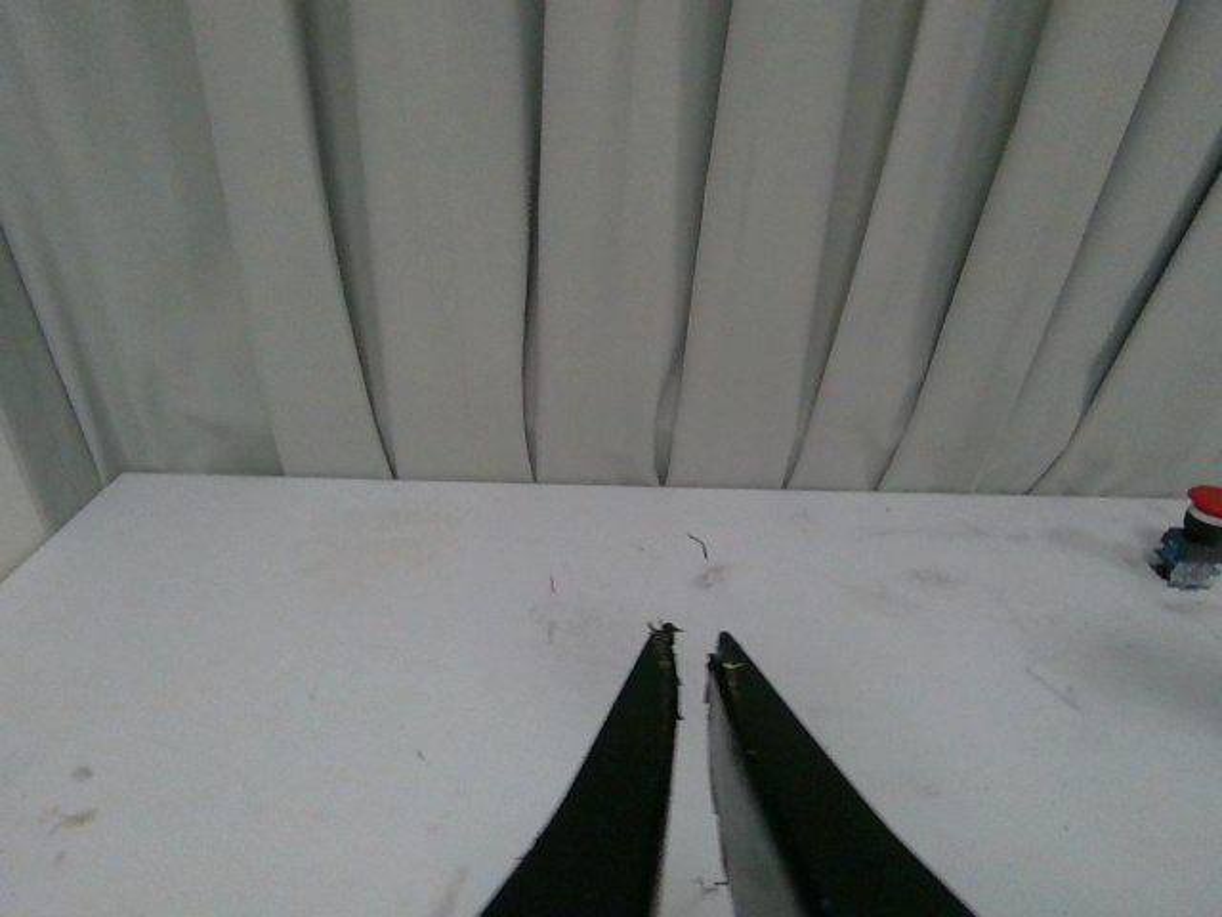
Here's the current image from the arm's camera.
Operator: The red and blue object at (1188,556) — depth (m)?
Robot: 0.575 m
